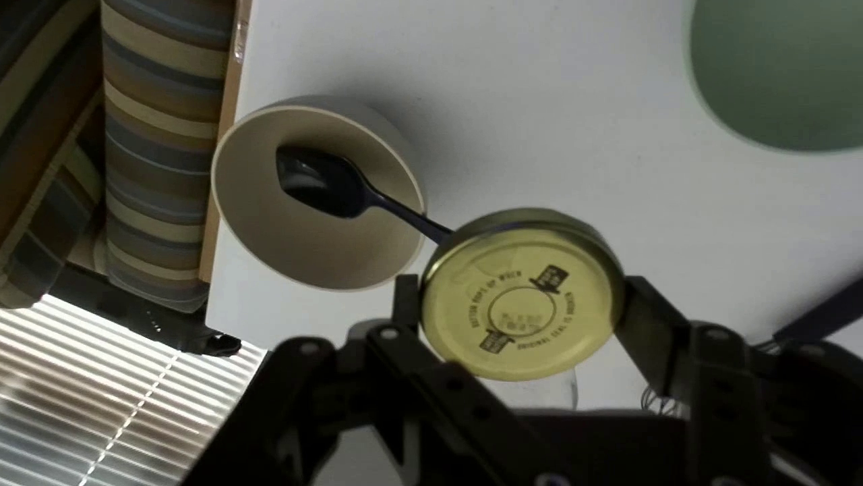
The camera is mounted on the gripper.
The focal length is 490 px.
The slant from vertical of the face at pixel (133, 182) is 82°.
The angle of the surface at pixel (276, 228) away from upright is 24°.
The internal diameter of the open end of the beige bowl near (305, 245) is 14 centimeters.
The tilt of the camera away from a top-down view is 38°.
